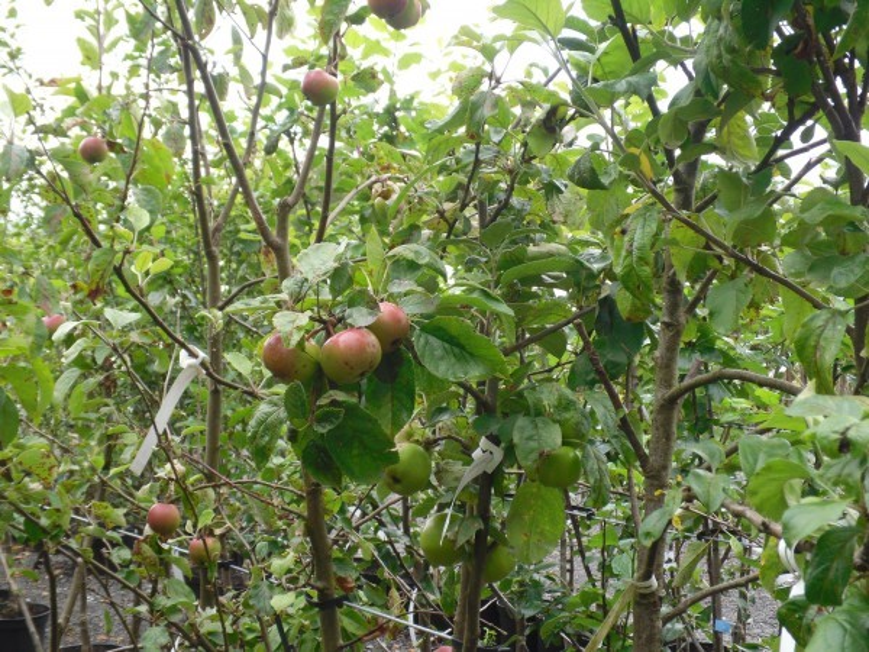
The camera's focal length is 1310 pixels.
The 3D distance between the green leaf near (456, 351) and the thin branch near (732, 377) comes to thirty-four centimetres.
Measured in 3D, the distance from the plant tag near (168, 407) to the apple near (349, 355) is thirty-eight centimetres.
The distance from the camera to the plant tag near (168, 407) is one hundred sixty-three centimetres.
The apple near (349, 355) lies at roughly one hundred thirty-five centimetres from the camera.
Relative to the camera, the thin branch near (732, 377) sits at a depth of one hundred fifty-two centimetres.
